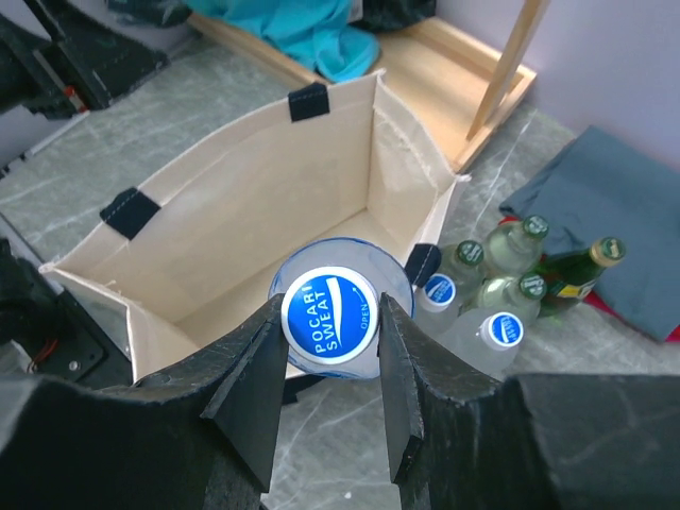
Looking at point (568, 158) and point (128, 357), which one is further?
point (568, 158)

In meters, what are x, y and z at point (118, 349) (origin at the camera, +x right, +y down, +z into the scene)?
(-0.302, 0.127, 0.545)

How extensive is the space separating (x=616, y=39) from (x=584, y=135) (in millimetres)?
132

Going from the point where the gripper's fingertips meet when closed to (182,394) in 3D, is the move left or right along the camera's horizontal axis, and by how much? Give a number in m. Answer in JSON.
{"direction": "left", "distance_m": 0.019}

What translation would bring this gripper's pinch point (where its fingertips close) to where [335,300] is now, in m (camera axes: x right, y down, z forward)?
(0.002, -0.004, -0.023)

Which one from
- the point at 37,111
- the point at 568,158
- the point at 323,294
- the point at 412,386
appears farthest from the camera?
the point at 568,158

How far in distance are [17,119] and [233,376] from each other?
783 mm

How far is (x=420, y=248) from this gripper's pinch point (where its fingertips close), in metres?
0.206

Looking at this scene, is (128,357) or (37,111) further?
(128,357)

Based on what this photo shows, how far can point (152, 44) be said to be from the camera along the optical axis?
2.381 ft

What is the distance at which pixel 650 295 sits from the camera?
529 mm

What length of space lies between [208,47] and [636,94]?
0.683 metres

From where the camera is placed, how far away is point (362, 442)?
51.0 centimetres

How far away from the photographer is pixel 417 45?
73.1 cm

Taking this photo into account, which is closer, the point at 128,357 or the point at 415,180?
the point at 415,180

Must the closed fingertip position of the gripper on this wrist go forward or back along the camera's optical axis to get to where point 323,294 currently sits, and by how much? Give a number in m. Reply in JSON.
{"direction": "back", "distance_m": 0.023}

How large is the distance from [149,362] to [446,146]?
1.712 feet

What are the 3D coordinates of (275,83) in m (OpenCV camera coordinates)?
(-0.123, -0.287, 0.707)

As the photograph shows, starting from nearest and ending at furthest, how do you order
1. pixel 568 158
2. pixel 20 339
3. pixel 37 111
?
pixel 37 111 → pixel 20 339 → pixel 568 158

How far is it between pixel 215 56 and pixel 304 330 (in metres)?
0.737

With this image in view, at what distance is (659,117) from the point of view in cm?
57.1

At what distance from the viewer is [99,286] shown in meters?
0.320

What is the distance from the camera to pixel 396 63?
0.717m

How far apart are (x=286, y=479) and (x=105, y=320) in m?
0.316

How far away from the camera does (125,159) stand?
2.136ft

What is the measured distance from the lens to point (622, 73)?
56.7 cm

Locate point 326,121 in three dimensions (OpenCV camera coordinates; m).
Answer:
(-0.021, -0.130, 0.416)
